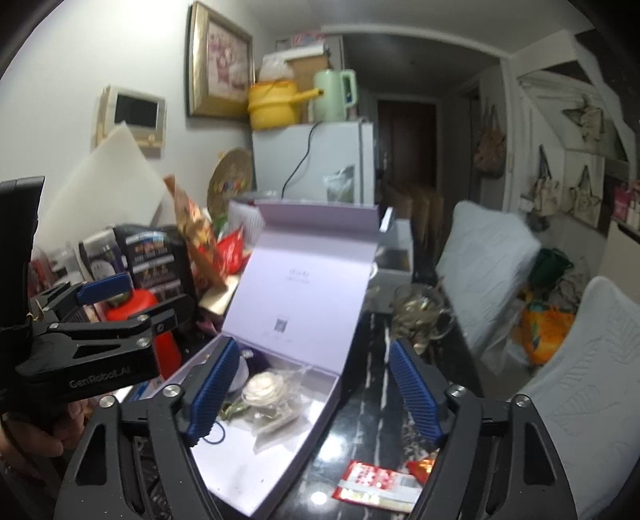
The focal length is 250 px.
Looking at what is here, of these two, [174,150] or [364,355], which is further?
[174,150]

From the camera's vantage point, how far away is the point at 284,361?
350mm

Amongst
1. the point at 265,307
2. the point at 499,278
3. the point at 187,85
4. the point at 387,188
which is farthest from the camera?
the point at 387,188

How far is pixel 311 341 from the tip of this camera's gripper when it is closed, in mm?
224

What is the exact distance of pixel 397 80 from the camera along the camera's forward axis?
7.145 ft

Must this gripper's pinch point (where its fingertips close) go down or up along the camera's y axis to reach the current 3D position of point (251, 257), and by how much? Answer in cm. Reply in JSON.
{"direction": "up", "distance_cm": 6.5}

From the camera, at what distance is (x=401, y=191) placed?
118.3cm

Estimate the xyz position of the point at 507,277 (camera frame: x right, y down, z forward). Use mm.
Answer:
(452, 10, 449)

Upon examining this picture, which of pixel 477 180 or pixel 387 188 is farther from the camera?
pixel 477 180

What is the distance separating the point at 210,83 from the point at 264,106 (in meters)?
0.255

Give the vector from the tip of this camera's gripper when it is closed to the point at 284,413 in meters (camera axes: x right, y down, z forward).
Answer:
(-0.041, 0.147, 0.154)

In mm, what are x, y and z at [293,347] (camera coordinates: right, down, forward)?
(-32, 109, 350)

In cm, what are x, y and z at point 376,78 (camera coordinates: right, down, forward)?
(74.3, -234.1, 221.9)

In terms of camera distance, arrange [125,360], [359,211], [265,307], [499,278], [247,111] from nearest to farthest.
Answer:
[125,360], [359,211], [265,307], [499,278], [247,111]

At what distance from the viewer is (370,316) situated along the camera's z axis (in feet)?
1.708

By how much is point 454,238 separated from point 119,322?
889 mm

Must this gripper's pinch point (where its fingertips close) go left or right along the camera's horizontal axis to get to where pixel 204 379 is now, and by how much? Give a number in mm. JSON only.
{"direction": "left", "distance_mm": 46}

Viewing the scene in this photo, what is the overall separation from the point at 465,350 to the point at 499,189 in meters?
1.816

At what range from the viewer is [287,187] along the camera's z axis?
3.300 ft

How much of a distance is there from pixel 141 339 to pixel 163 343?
328 mm

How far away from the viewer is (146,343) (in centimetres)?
8.5

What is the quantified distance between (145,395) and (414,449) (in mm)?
391

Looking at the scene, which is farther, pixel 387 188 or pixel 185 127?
pixel 387 188

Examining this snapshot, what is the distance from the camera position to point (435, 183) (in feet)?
10.869

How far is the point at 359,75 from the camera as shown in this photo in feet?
7.118

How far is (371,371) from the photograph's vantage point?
1.269ft

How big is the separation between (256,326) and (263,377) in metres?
0.089
